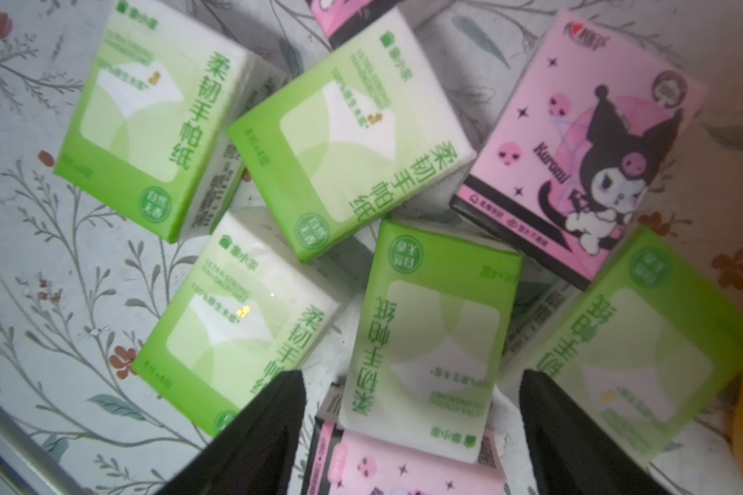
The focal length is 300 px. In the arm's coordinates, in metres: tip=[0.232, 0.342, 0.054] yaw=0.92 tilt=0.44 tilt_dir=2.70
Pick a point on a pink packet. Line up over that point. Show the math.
Pink packet: pixel (393, 474)
Going straight down, the gripper lands at: (415, 372)
Offset right in the image ≈ -0.009 m
Offset up in the image ≈ -0.037 m
Image right, in the arm's axes = (cos(yaw), sin(yaw)) = (cos(0.92), sin(0.92)) = (0.606, 0.796)
Image up, in the arm's axes = (-sin(yaw), cos(yaw)) = (-0.796, 0.606)
Move = offset right × image right + offset up × image up = -0.009 × (0.606, 0.796) + (-0.037) × (-0.796, 0.606) = (0.024, -0.030) m
Goal = tip + move = (0.232, 0.342) + (0.024, -0.030) = (0.256, 0.312) m
Length of the move = √(0.024² + (-0.030)²) = 0.038 m
Already lined up (within 0.02 m)? 0.038 ≥ 0.02, so no
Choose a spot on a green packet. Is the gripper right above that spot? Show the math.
Green packet: pixel (431, 327)
Going straight down, the gripper lands at: (415, 372)
Offset right in the image ≈ 0.006 m
Offset up in the image ≈ 0.016 m
Image right, in the arm's axes = (cos(yaw), sin(yaw)) = (cos(0.92), sin(0.92)) = (0.606, 0.796)
Image up, in the arm's axes = (-sin(yaw), cos(yaw)) = (-0.796, 0.606)
Move = offset right × image right + offset up × image up = 0.006 × (0.606, 0.796) + 0.016 × (-0.796, 0.606) = (-0.009, 0.014) m
Goal = tip + move = (0.232, 0.342) + (-0.009, 0.014) = (0.223, 0.356) m
Length of the move = √((-0.009)² + 0.014²) = 0.017 m
Lined up (within 0.02 m)? 0.017 < 0.02, so yes
